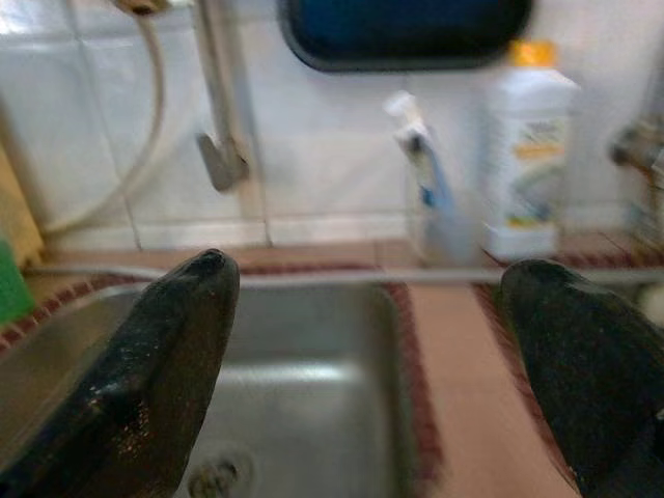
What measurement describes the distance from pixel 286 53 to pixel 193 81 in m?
0.117

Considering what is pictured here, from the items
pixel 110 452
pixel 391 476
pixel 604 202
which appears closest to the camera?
pixel 110 452

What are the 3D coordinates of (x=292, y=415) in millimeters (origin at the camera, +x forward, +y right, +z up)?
(496, -47, -206)

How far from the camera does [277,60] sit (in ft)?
1.573

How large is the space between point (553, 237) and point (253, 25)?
41.2 centimetres

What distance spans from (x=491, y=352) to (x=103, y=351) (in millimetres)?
331

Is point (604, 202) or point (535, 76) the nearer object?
point (535, 76)

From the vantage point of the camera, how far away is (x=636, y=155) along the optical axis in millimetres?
453

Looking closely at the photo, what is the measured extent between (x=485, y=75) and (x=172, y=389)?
496mm

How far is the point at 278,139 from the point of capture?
1.683ft

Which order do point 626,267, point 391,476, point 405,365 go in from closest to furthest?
point 405,365 → point 391,476 → point 626,267

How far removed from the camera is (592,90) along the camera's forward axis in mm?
465

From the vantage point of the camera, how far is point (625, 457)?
2.45 inches

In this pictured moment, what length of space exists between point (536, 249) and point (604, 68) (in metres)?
0.211

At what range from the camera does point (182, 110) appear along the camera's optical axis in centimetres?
50.6

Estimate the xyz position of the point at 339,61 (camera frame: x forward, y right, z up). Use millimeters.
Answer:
(449, 9, 195)

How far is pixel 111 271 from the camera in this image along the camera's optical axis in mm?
521

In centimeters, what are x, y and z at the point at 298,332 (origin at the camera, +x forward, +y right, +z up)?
(51.8, -4.1, -11.1)

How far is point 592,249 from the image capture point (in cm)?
48.3

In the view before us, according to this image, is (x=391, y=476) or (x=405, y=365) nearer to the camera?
(x=405, y=365)

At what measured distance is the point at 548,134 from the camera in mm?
417

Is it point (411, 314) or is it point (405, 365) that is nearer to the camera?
point (405, 365)

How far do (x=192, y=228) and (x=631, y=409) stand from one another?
558 millimetres
